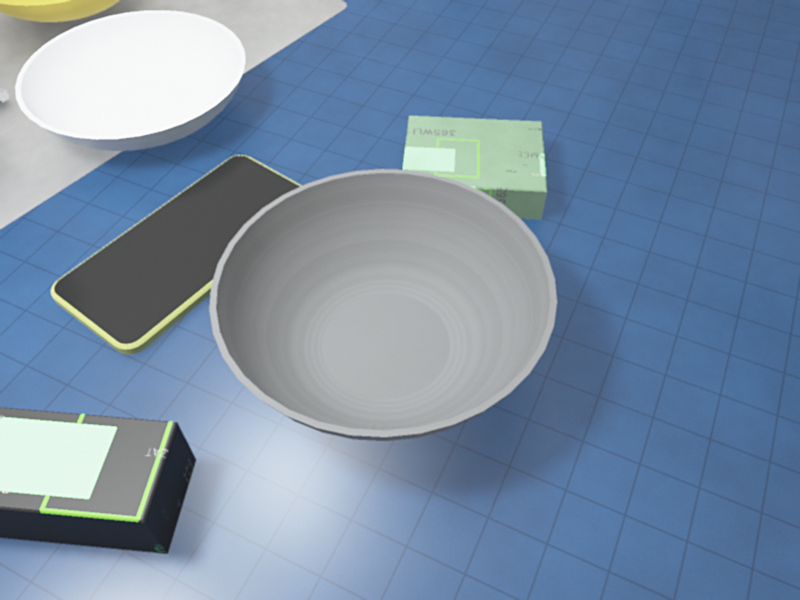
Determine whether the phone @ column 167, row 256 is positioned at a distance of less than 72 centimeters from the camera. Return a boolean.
True
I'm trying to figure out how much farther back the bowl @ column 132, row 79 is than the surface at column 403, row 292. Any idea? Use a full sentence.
The additional distance from the camera to the bowl @ column 132, row 79, beyond the surface at column 403, row 292, is 13.3 centimeters.
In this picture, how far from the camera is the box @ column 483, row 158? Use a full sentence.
The box @ column 483, row 158 is at a depth of 44.1 centimeters.
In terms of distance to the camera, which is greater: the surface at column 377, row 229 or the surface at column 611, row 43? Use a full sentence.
Seen from the camera, of the surface at column 377, row 229 and the surface at column 611, row 43 the further one is the surface at column 611, row 43.
